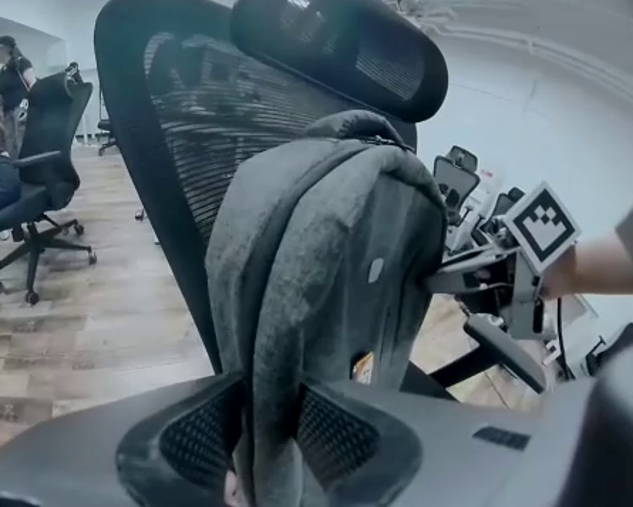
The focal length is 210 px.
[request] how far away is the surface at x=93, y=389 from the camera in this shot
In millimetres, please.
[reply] about 415 millimetres
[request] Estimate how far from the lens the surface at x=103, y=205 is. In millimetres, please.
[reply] about 1223 millimetres
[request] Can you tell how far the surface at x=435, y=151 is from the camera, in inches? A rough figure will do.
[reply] about 131 inches
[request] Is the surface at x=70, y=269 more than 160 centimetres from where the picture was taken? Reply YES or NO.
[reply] NO
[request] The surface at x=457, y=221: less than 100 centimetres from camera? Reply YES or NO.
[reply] NO
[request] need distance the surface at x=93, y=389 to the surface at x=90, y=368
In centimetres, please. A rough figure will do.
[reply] about 9 centimetres
